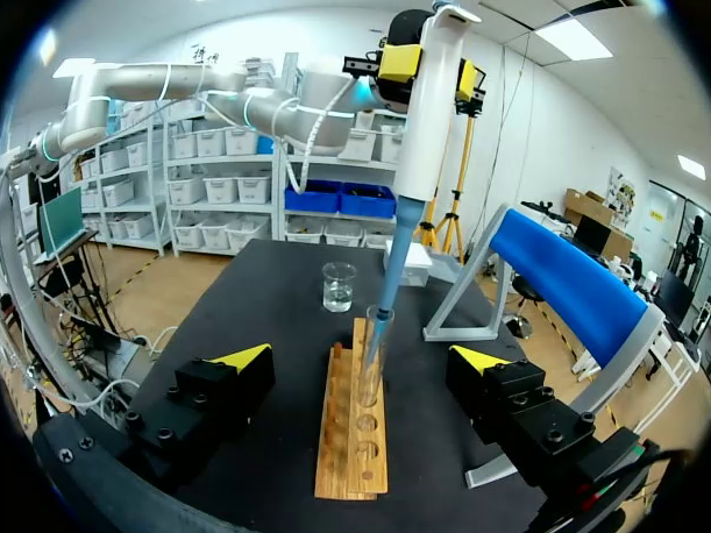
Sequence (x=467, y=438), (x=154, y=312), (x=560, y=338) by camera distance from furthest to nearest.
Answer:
(x=560, y=338) → (x=154, y=312) → (x=467, y=438)

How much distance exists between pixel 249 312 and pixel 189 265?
1992 mm

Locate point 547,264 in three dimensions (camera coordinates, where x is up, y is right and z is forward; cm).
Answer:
(0.1, 21.8, 21.7)

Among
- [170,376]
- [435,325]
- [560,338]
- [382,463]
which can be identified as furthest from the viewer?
[560,338]

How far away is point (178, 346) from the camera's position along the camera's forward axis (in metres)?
0.338

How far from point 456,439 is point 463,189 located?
245.9 centimetres

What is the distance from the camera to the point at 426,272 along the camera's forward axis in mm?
584

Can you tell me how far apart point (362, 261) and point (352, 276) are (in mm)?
237

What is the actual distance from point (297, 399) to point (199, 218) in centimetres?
247.5

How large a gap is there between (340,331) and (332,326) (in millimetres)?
20

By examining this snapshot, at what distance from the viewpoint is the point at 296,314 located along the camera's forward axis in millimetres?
468

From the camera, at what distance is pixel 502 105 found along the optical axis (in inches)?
71.24

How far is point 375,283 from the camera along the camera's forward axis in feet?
1.965

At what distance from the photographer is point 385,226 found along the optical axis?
2335mm

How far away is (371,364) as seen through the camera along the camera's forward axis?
195mm

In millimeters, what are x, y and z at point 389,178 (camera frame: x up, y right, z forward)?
(857, 326, 2275)

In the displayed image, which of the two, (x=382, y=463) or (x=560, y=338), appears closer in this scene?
(x=382, y=463)

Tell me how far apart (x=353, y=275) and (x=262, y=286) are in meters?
0.222

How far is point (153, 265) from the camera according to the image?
183.5 cm

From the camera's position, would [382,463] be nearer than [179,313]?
Yes

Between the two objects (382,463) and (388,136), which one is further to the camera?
(388,136)

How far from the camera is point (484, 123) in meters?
1.929

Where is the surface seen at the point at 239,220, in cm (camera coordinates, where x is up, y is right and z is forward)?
(42.5, -108.9, 208.8)
